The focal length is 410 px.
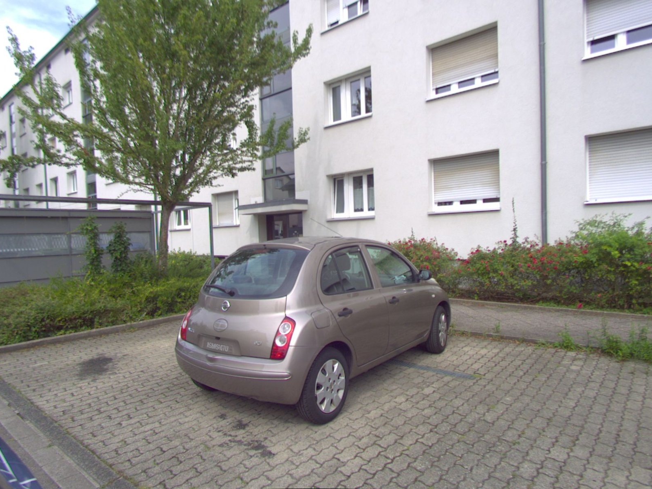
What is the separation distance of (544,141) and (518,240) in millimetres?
2474

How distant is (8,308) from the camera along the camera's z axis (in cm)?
626

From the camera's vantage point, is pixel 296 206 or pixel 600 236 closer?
pixel 600 236

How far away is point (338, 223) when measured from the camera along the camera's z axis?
1231 centimetres

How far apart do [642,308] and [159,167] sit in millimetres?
9200

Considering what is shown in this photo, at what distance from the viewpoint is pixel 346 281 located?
392cm

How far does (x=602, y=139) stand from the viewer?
327 inches

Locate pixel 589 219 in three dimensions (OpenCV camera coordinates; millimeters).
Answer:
(5239, -475, 8199)

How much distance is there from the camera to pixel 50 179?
1132 inches

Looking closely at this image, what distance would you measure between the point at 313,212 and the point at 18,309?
8.24 m

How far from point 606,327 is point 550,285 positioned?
2.02m

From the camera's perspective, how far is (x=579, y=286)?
6.99 meters

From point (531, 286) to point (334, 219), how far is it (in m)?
6.26

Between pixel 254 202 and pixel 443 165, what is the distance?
707cm

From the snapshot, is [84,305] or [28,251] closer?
[84,305]

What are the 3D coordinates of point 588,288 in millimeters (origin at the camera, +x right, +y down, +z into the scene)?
(4437, 729, 6986)

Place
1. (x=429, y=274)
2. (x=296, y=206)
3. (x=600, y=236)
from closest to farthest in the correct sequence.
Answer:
(x=429, y=274), (x=600, y=236), (x=296, y=206)

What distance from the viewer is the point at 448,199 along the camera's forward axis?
34.1 feet

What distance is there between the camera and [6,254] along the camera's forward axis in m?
9.22

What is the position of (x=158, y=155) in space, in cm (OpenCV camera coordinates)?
(-305, -157, 735)

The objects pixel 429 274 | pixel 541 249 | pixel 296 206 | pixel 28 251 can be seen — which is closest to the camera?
pixel 429 274

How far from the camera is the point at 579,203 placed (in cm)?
838

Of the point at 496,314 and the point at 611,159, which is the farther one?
the point at 611,159
